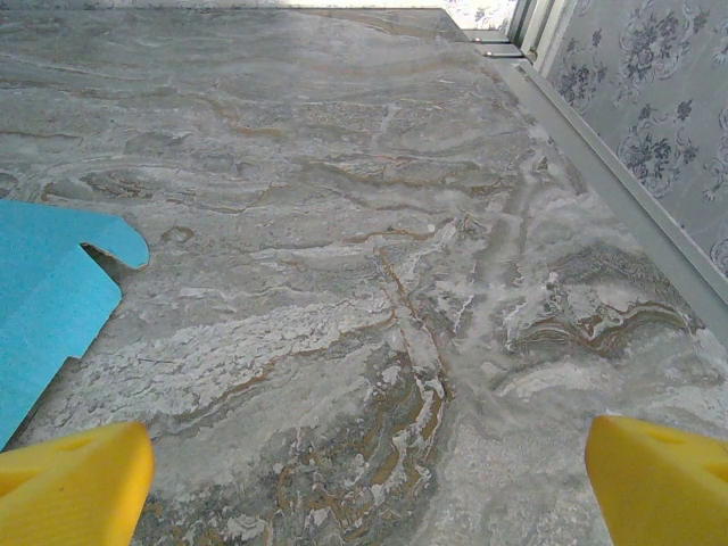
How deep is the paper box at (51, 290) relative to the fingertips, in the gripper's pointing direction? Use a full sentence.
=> Measured along the approach axis, the fingertips are short of the paper box at (51, 290) by 78 mm.
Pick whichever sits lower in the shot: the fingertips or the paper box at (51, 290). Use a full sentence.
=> The fingertips are lower in the shot.
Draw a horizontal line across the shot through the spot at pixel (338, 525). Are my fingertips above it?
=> Yes.
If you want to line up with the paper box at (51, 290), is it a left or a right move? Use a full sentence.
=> Horizontally, the paper box at (51, 290) is offset from the gripper to the left.
